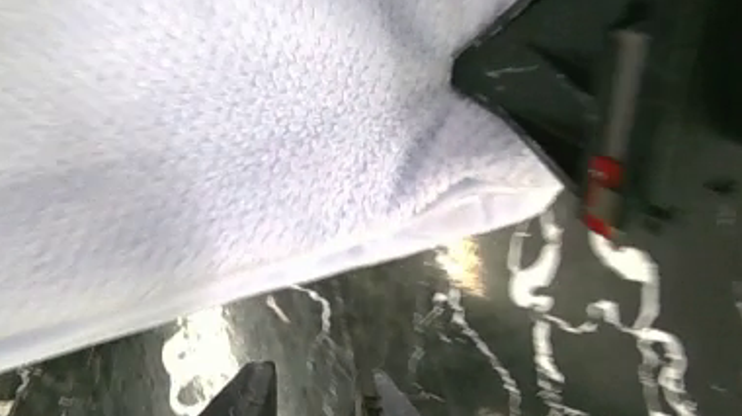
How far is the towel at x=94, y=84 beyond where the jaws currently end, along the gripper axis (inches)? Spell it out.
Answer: Four inches
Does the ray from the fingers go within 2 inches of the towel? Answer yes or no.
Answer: No
